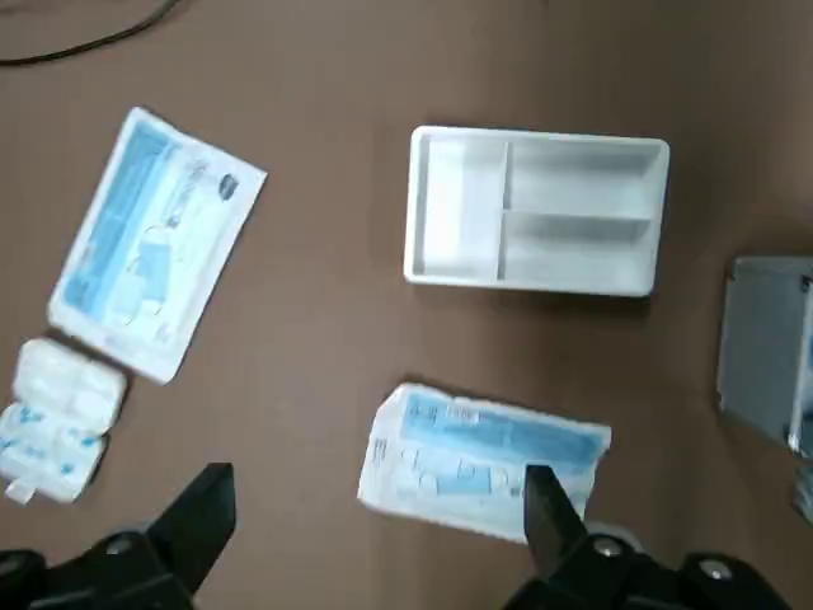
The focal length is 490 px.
Input: sideways move needed to align with the white plastic partition tray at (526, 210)? A rough figure will do. Reply in plain English.
Output: With respect to the gripper tips, the lateral displacement of the white plastic partition tray is 0.12 m to the right.
Input: wrist cam says up or down from the gripper axis for the white plastic partition tray? Reply in plain English.
Output: In the gripper's camera frame, the direction toward the white plastic partition tray is up.
Input: How much does the wrist need to advance for the fingertips to be even with the white plastic partition tray? A rough figure will do. Reply in plain English.
Output: Moving straight along its axis, the tool tip reaches the level of the white plastic partition tray after 0.35 m.
